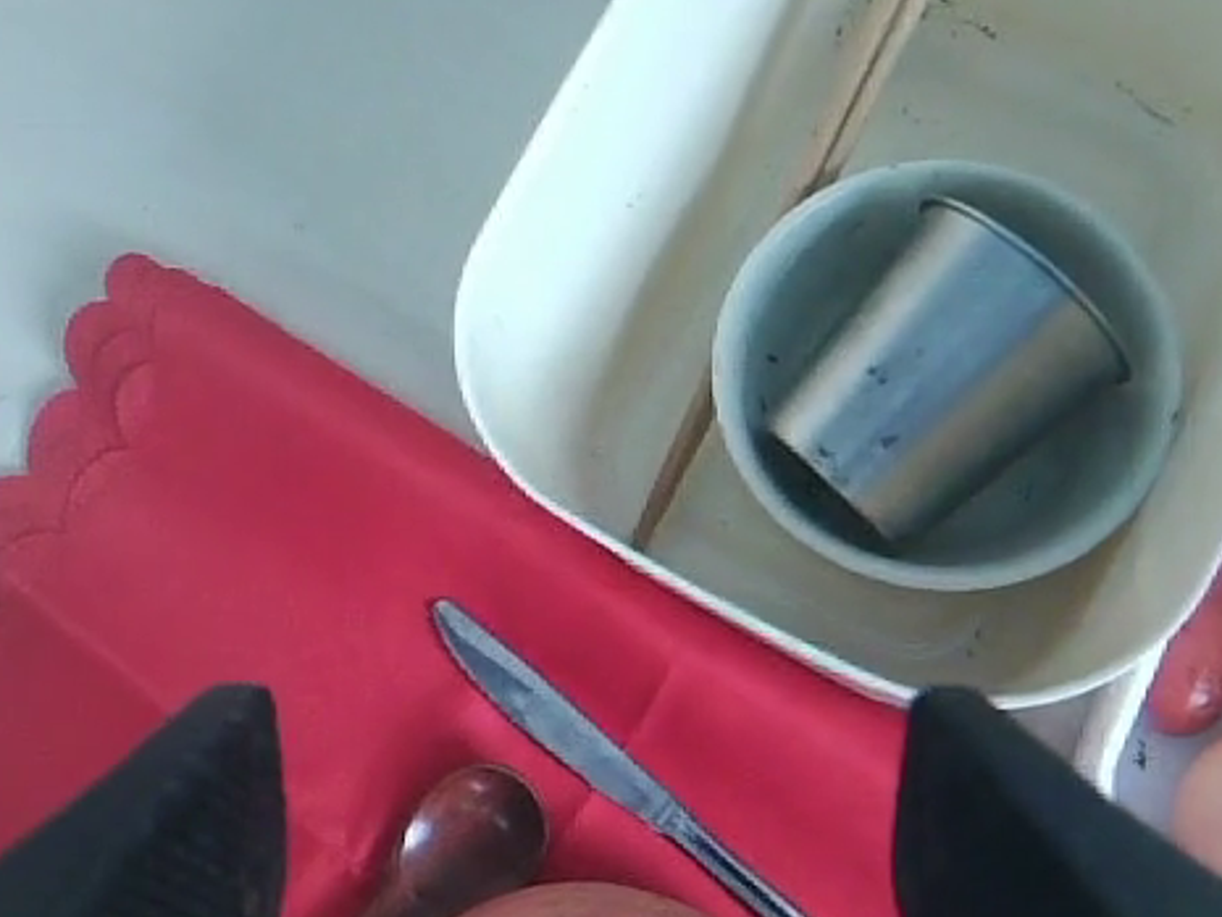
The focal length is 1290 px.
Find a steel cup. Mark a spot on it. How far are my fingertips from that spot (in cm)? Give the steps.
Where the fingertips would meet: pixel (601, 781), depth ≈ 12.0 cm
Steel cup: pixel (936, 366), depth ≈ 34.8 cm
Forward = object depth - fingertip depth = 34.8 - 12.0 = 22.8 cm
Right of the fingertips ≈ 9.3 cm
Down from the fingertips ≈ -4.7 cm
Total distance = sqrt(forward^2 + right^2 + down^2) = sqrt(22.8^2 + 9.3^2 + (-4.7)^2) = 25.1 cm
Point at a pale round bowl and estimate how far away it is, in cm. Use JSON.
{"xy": [752, 377], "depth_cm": 39.0}
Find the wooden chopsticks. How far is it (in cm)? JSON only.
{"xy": [852, 82], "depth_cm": 45.2}
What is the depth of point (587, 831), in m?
0.401
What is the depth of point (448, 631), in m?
0.423
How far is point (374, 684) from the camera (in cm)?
42.5
